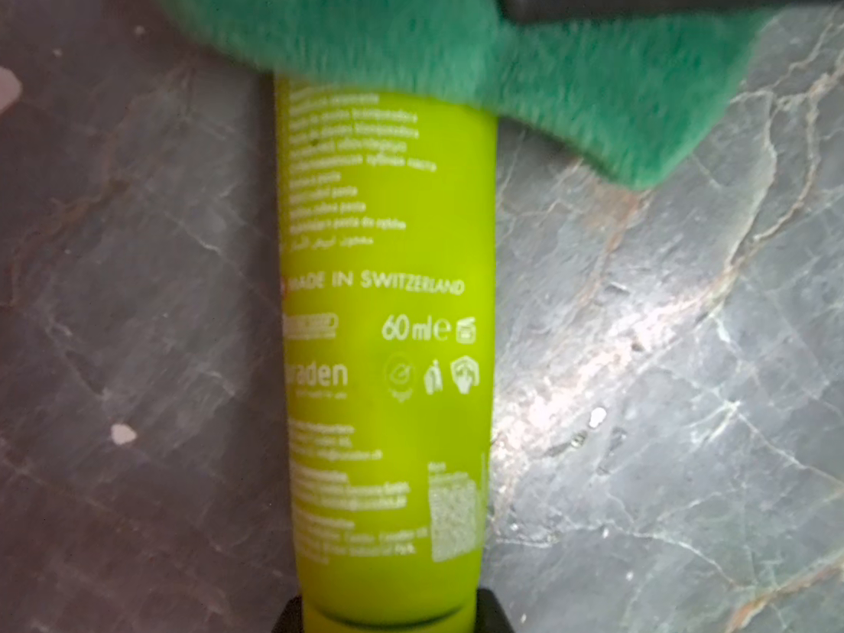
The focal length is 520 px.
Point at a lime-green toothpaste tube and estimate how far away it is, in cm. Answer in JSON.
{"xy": [386, 163], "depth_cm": 7.3}
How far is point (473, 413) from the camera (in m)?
0.080
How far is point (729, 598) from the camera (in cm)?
11.4
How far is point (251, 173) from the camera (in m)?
0.097
